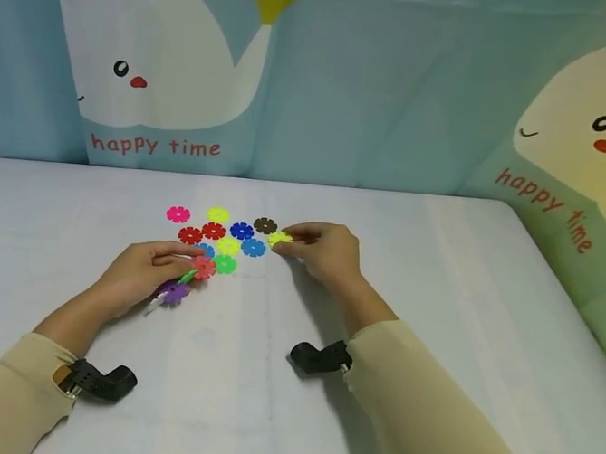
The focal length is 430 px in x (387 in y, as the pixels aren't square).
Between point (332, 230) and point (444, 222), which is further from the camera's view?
point (444, 222)

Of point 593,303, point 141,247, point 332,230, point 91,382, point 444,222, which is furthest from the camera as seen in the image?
point 444,222

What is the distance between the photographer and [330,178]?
28.12 inches

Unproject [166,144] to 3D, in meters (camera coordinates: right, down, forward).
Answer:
(-0.190, -0.133, 0.596)

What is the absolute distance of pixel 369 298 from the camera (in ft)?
1.537

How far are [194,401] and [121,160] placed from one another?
0.402 meters

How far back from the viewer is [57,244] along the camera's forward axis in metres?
0.466

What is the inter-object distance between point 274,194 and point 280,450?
399 mm

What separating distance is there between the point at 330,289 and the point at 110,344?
0.810ft

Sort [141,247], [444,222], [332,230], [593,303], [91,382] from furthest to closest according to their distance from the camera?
[444,222]
[593,303]
[332,230]
[141,247]
[91,382]

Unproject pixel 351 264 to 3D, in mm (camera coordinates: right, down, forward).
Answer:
(51, 47, 510)

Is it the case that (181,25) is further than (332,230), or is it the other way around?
(332,230)

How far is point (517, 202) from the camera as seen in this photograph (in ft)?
2.578

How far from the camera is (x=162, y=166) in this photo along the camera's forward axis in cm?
63.6

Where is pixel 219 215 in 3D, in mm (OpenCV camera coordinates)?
(-114, -19, 597)

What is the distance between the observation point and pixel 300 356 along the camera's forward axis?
0.454m

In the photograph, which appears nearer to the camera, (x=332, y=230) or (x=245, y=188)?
(x=332, y=230)

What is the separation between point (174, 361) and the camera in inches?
16.80

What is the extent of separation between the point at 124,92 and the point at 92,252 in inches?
8.87

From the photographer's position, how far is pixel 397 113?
62.7 centimetres

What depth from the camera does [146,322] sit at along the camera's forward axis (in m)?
0.451

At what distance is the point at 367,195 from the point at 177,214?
0.323 m

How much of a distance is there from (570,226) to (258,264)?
45.8cm
